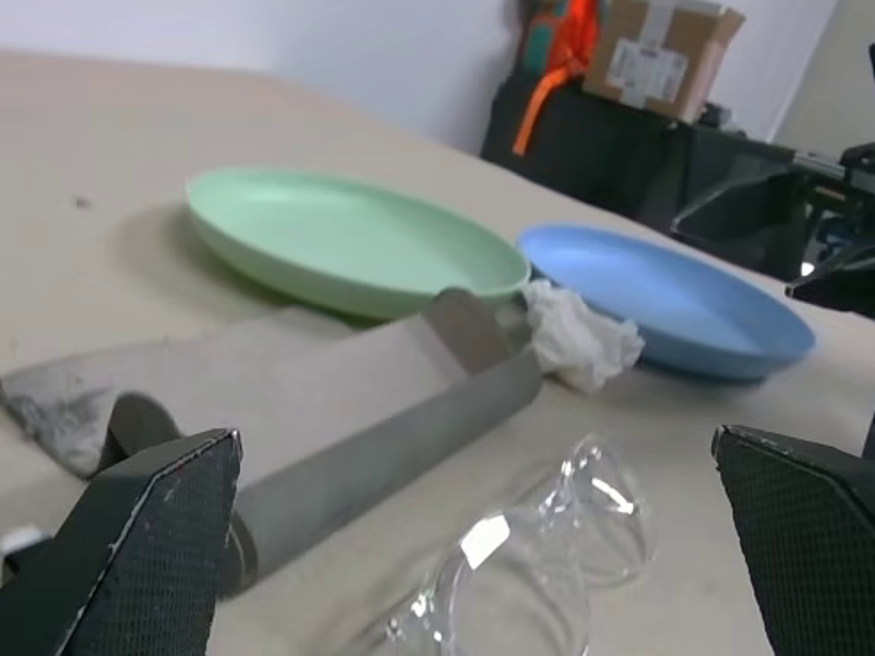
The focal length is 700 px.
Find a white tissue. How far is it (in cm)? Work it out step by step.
Location: (582, 345)
Opposite edges: (528, 318), (629, 368)
Apparent size = sqrt((629 - 528)^2 + (368 - 318)^2) = 113 px
True size: about 5.1 cm
Distance from the camera = focal length * true size / apparent size = 700 * 5.1 / 113 = 31.6 cm
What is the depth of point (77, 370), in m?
0.215
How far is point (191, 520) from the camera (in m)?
0.082
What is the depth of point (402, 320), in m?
0.273
